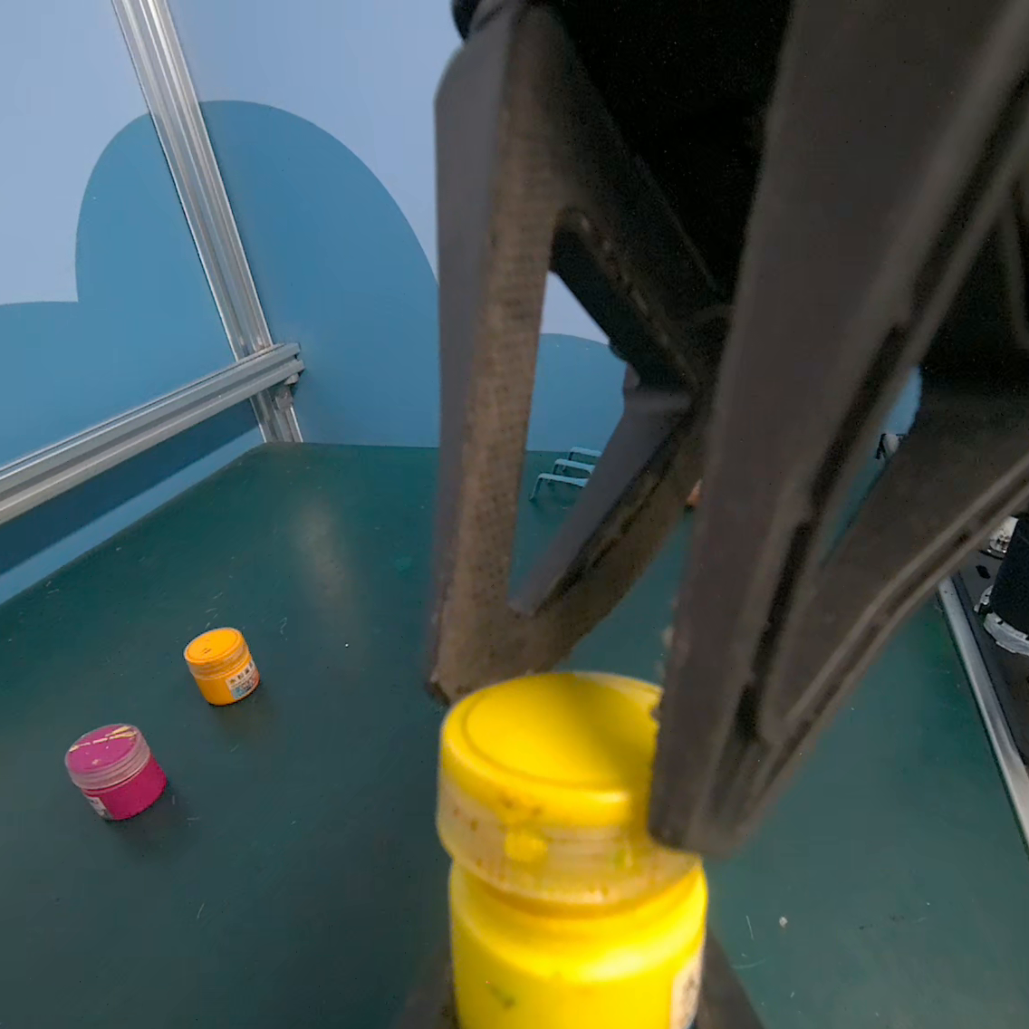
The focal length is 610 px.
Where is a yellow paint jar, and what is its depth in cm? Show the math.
Location: (532, 730)
Edge pixels: (450, 896), (701, 870)
Apparent size = √((701 - 450)² + (896 - 870)²) = 252 px
True size ≈ 2.9 cm
Distance from the camera = focal length × true size / apparent size = 610 × 2.9 / 252 = 7.0 cm
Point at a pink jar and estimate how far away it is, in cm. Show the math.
Location: (115, 772)
Edge pixels: (92, 731), (138, 813)
Apparent size = √((138 - 92)² + (813 - 731)²) = 94 px
True size ≈ 4.4 cm
Distance from the camera = focal length × true size / apparent size = 610 × 4.4 / 94 = 28.6 cm
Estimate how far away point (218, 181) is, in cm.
61.8
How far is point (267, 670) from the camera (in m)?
0.389
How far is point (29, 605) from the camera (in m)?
0.467
